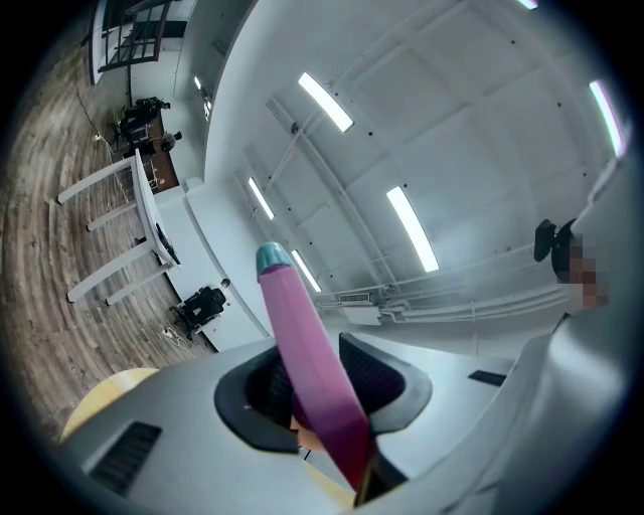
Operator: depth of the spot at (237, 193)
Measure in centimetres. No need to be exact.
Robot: 643 centimetres.
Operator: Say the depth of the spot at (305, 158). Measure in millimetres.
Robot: 3783 millimetres.
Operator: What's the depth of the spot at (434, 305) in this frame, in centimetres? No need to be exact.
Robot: 343 centimetres.
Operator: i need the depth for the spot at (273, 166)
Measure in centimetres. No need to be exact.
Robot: 503 centimetres.
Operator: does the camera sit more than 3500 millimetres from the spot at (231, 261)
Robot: Yes.
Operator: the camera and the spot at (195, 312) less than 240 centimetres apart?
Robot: No.
